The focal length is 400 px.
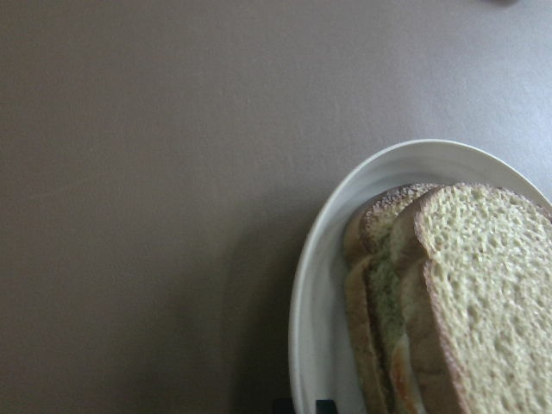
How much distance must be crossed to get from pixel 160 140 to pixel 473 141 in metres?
0.199

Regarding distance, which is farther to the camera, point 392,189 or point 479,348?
point 392,189

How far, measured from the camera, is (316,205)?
0.199 metres

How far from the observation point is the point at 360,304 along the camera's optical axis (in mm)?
168

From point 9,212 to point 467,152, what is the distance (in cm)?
20.9

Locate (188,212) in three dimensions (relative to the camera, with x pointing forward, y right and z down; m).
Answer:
(0.173, -0.038, 0.001)

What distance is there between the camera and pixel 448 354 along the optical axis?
13.7 cm

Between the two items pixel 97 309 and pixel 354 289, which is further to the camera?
pixel 354 289

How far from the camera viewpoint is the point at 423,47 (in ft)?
0.872

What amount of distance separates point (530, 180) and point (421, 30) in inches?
4.98

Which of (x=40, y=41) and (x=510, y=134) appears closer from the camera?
(x=40, y=41)

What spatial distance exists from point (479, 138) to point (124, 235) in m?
0.227

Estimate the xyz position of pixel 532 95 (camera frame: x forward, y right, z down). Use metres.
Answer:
(0.302, 0.193, -0.086)

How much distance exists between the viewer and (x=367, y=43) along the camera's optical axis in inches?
9.66

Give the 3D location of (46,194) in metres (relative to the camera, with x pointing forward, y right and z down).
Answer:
(0.153, -0.088, -0.006)

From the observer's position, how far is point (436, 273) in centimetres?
15.2

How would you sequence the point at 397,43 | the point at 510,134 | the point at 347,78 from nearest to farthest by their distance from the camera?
1. the point at 347,78
2. the point at 397,43
3. the point at 510,134

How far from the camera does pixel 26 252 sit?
146 mm

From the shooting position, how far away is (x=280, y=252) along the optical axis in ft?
0.607

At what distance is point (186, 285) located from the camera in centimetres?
16.5

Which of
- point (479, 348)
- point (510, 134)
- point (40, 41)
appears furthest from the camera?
point (510, 134)

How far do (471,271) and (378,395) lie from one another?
0.199ft

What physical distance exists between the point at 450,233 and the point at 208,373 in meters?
0.112
